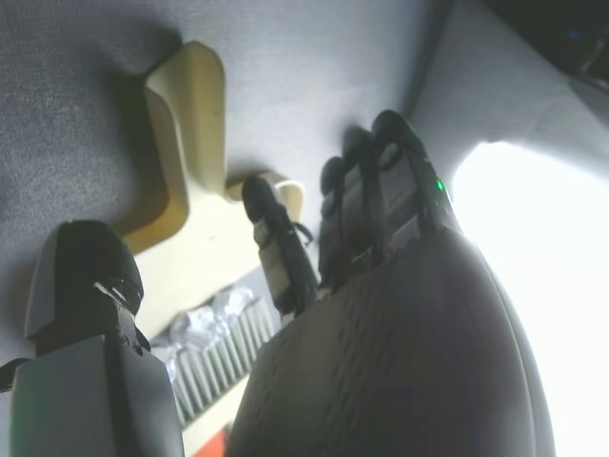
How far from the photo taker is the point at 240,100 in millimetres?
173

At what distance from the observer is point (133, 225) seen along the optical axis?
6.38 inches

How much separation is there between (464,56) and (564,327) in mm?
383

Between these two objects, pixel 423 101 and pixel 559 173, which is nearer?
pixel 559 173

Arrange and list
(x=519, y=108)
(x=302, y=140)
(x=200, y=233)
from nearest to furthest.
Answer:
(x=200, y=233) < (x=302, y=140) < (x=519, y=108)

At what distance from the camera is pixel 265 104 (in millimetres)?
189

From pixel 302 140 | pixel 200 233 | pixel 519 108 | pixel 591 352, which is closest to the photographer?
pixel 200 233

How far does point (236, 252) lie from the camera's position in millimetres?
242

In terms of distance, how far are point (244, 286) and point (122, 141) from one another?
165 millimetres

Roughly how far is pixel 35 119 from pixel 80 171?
26 millimetres

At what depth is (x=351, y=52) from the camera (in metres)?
0.226

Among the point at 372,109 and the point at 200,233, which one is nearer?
the point at 200,233

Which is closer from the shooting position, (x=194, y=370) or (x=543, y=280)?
(x=194, y=370)

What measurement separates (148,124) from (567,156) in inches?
13.48

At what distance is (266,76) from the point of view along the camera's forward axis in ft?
0.584

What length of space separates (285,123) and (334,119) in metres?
0.060

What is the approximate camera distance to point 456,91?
332 mm

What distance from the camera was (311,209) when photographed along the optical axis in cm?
31.2

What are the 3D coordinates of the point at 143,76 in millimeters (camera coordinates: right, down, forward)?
(-74, -66, 127)

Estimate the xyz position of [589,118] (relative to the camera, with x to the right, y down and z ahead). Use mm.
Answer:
(234, -104, 265)

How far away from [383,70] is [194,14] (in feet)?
0.619

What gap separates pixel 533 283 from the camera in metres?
0.409

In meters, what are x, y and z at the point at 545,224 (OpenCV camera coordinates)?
(0.249, -0.014, 0.343)
